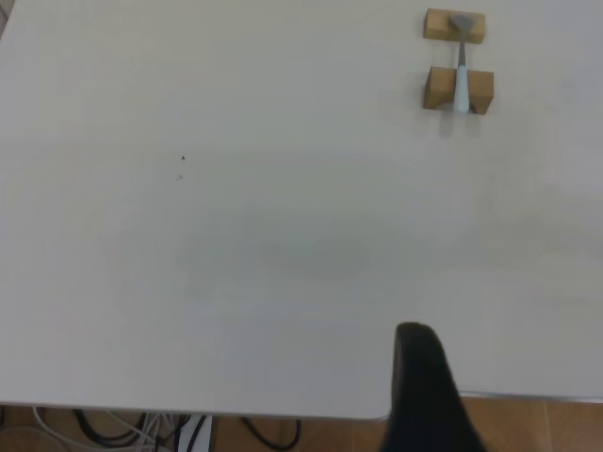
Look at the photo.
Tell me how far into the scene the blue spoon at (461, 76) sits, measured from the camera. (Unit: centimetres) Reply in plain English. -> Measured from the camera, the blue spoon at (461, 76) is 54.7 centimetres away.
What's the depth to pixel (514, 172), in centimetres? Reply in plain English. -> Looking through the camera, pixel (514, 172) is about 55.3 centimetres away.
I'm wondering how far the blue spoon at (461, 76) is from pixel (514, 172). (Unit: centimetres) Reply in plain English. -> The blue spoon at (461, 76) lies at a distance from pixel (514, 172) of about 10.4 centimetres.
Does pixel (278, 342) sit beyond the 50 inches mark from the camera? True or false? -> false
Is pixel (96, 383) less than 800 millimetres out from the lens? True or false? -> true
